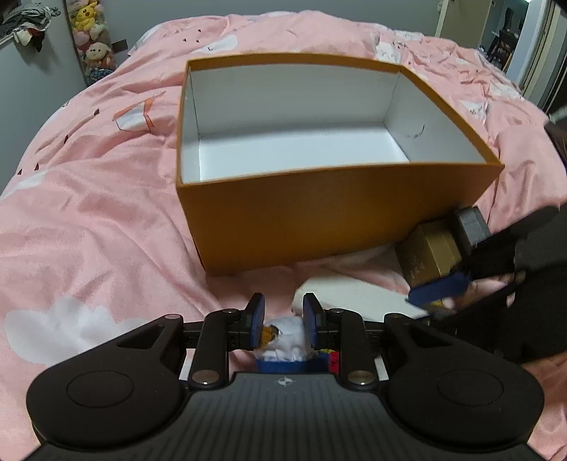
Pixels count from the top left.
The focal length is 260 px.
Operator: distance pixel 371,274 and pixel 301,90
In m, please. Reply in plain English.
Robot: Pixel 371,274 and pixel 301,90 sit about 0.246 m from each other.
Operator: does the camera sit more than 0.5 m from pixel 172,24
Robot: yes
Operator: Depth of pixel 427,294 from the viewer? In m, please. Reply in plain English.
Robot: Pixel 427,294 is at a depth of 0.193 m.
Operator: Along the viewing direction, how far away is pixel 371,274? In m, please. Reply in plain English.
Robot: The distance between the lens and pixel 371,274 is 0.243 m.
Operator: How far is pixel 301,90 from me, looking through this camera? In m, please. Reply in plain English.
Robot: Along the camera's viewing axis, pixel 301,90 is 0.312 m out.
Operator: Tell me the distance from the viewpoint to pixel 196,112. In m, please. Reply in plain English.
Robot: The camera sees pixel 196,112 at a depth of 0.298 m.
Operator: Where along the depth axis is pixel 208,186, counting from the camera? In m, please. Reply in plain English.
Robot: Pixel 208,186 has a depth from the camera of 0.138 m.
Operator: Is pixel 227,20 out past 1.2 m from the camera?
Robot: no
